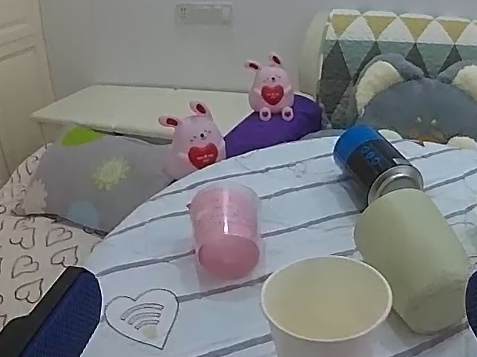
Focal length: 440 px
Query: Name the side of the pink cup at x=224, y=212 where the white paper cup at x=324, y=305 isn't, left or right.
1: left
2: right
Result: 1
Query: To widen the gap between the white paper cup at x=324, y=305 and the pink cup at x=224, y=212 by nudging only the pink cup at x=224, y=212, which side of the pink cup at x=224, y=212 do you touch, right or left, in the camera's view?
1: right
2: left
Result: 1
